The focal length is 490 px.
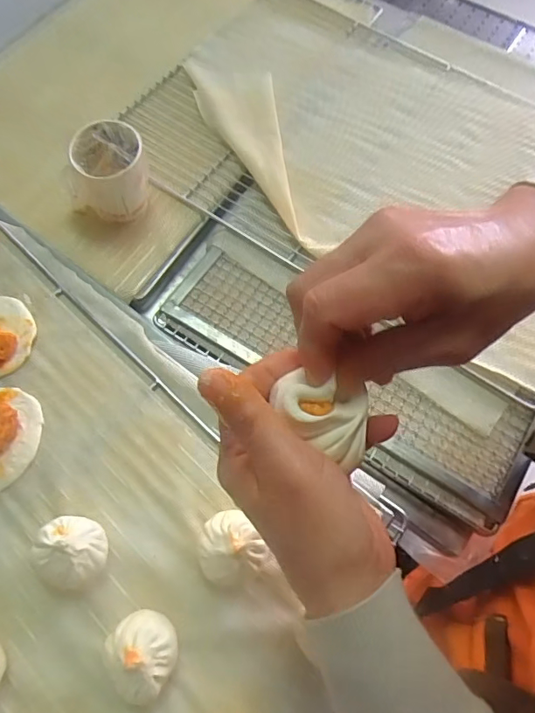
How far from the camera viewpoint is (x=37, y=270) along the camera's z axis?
51.3cm

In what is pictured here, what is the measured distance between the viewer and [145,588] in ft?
1.29

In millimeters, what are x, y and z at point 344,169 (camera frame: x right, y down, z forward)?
(93, -226, 594)

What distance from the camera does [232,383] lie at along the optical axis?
0.688 ft

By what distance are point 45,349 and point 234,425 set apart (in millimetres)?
335

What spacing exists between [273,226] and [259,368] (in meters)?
0.35

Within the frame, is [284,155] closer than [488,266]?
No

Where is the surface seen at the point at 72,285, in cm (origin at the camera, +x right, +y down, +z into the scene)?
(-20.3, -7.4, 51.2)

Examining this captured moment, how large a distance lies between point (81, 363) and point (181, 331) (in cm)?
10.4

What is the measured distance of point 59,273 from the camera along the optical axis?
1.704ft

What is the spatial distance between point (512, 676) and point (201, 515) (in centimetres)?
25.0

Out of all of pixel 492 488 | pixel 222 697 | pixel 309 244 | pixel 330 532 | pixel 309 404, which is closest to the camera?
pixel 330 532

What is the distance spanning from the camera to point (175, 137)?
0.60m

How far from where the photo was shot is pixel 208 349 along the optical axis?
0.51 meters

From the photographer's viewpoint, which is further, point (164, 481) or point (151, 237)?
point (151, 237)

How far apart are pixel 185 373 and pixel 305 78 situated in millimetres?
439

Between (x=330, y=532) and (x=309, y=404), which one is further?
(x=309, y=404)

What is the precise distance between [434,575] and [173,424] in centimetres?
28.5

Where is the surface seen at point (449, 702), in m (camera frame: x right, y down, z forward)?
(0.073, 0.139, 0.197)

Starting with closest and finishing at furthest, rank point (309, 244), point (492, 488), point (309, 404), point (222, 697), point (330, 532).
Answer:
point (330, 532) < point (309, 404) < point (222, 697) < point (492, 488) < point (309, 244)

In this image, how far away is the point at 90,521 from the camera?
0.40 meters

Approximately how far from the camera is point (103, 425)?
0.45 metres

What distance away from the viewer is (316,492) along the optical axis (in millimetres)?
199
